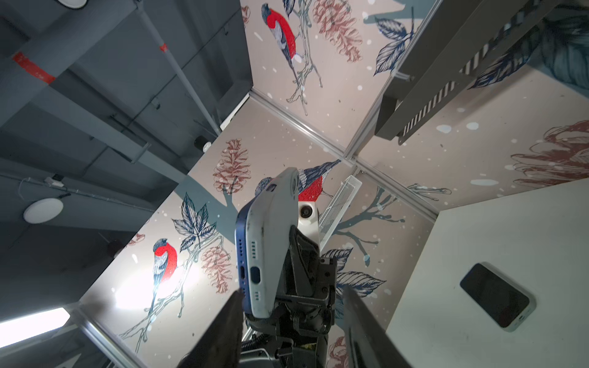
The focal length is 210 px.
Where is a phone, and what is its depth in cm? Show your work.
Location: (500, 297)
Edges: (484, 309), (509, 282)
Size in the image = sqrt((509 - 484)^2 + (309 - 282)^2) = 37 px
Physical size ≈ 7.2 cm
Depth = focal length * physical size / size in the image = 210 * 7.2 / 37 = 40.9 cm
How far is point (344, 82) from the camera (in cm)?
63.3
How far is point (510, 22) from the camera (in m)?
0.23
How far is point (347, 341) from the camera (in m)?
0.09
